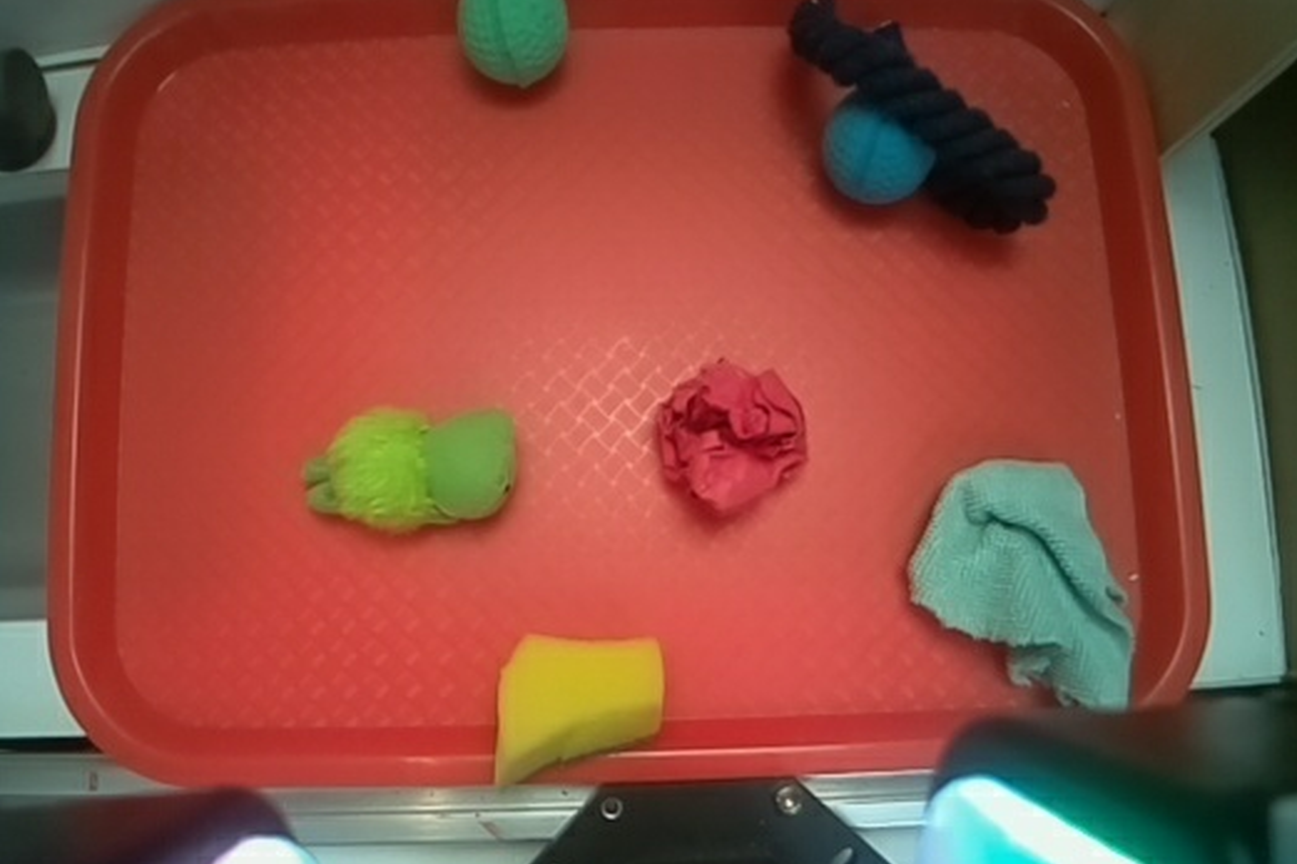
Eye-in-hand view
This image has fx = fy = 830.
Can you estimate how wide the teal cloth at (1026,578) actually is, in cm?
7.1

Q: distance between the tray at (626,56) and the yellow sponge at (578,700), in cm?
24.8

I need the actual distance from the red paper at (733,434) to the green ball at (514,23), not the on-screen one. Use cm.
17.4

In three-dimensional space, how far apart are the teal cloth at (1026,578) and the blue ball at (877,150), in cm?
15.8

